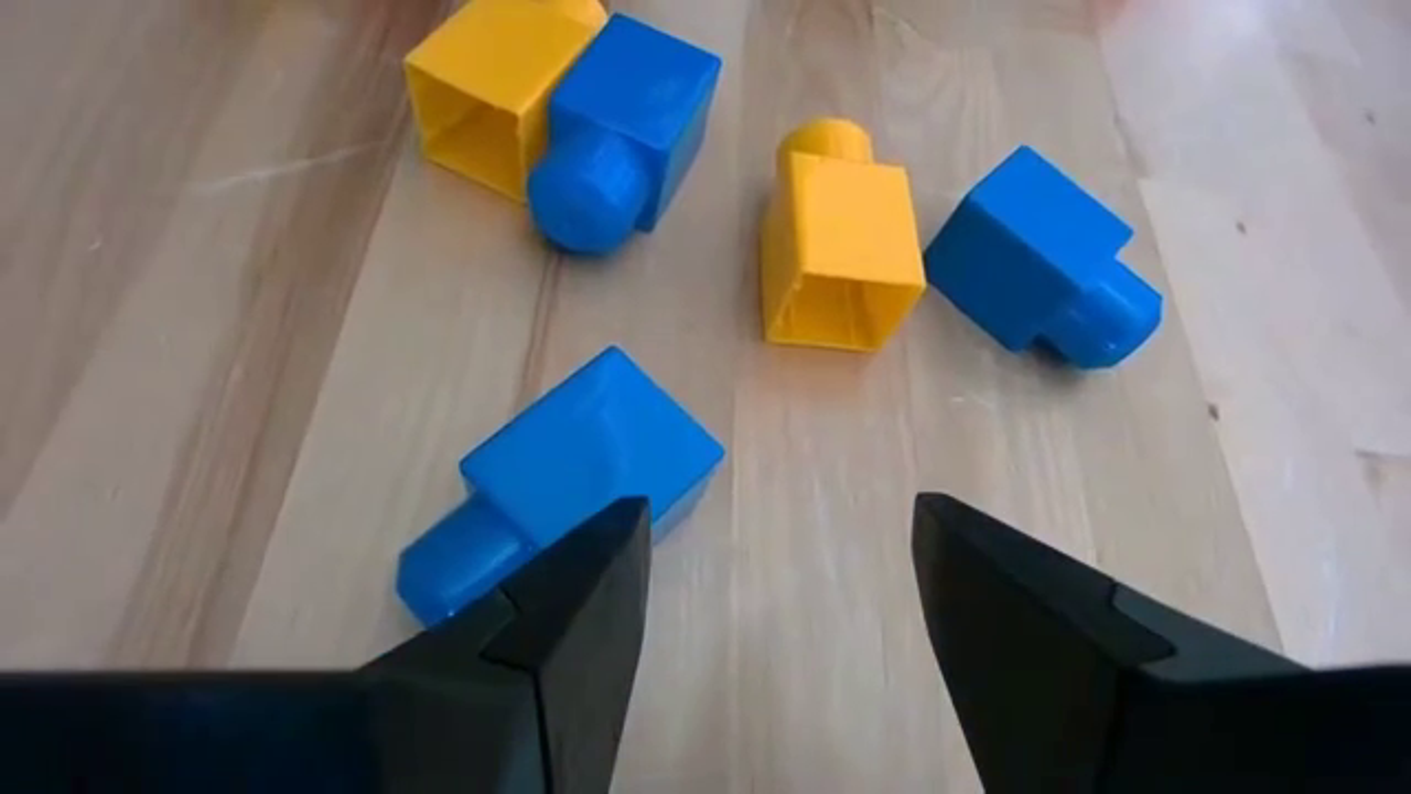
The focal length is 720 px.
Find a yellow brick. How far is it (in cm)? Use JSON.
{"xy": [841, 243], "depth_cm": 16.5}
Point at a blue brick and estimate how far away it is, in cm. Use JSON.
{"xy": [578, 477], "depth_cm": 12.8}
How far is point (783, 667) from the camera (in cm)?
14.9
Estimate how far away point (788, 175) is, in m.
0.175
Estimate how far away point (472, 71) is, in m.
0.167
